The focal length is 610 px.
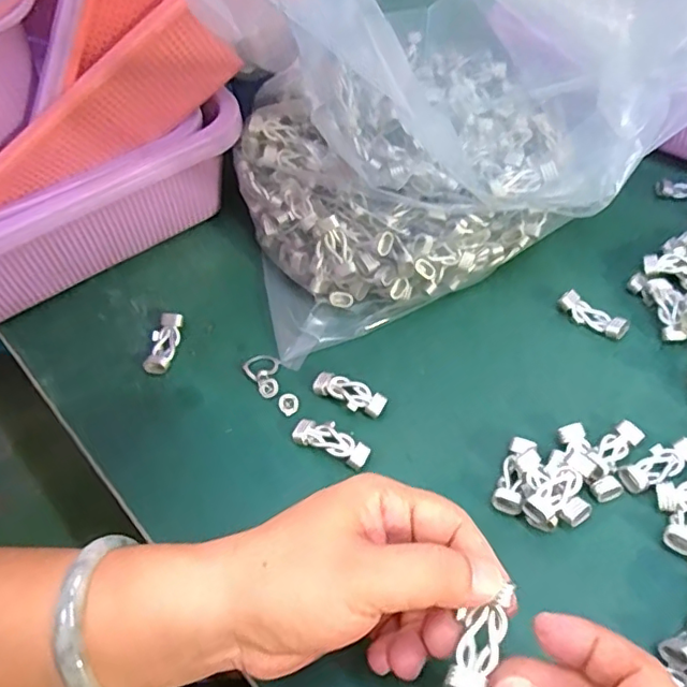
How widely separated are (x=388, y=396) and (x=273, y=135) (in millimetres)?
202

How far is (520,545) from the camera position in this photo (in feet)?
1.041

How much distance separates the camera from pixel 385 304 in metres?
0.412

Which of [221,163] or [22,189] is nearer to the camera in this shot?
[22,189]

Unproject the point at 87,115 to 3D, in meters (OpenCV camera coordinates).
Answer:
(-0.144, -0.129, 0.343)

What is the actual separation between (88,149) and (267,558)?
278 millimetres

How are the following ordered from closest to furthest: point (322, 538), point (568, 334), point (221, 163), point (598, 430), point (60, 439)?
point (322, 538)
point (598, 430)
point (568, 334)
point (221, 163)
point (60, 439)

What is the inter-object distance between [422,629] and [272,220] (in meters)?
0.280

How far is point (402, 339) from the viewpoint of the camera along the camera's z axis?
401mm

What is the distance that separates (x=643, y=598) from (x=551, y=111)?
336mm

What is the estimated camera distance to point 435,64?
498 millimetres

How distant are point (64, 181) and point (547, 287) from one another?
0.324m

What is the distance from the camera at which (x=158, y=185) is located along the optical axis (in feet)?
1.307

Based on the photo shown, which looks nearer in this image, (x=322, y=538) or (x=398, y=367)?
(x=322, y=538)

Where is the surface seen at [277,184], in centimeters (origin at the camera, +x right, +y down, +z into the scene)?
(-4.6, -11.2, 42.8)

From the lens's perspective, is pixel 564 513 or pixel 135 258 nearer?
pixel 564 513

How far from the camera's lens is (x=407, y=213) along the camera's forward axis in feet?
1.317

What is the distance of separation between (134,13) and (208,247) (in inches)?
6.77

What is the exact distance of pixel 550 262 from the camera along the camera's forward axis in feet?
1.438

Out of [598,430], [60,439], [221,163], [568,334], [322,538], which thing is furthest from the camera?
[60,439]

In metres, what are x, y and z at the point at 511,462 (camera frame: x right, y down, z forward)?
(0.094, 0.066, 0.339)

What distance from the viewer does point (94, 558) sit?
24.3 cm

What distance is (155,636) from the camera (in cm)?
22.4
